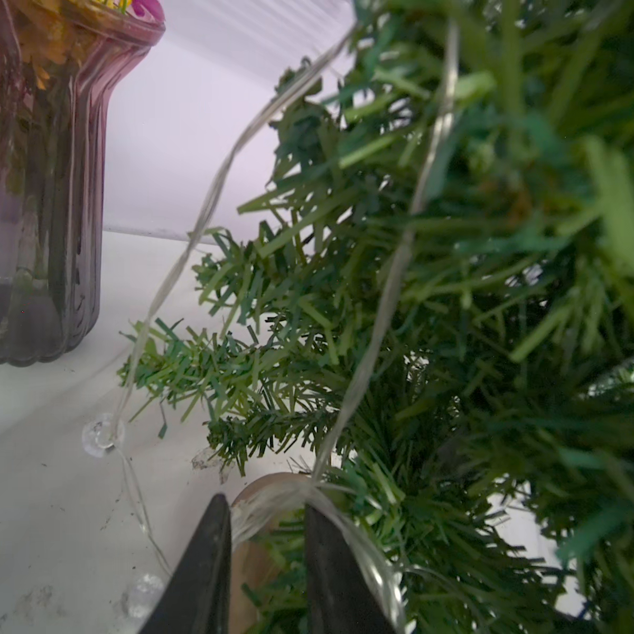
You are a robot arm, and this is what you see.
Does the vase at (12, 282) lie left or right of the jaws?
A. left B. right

A. left

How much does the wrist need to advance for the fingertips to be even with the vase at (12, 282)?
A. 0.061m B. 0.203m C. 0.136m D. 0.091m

C. 0.136m

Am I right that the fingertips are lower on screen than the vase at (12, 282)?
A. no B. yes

B. yes

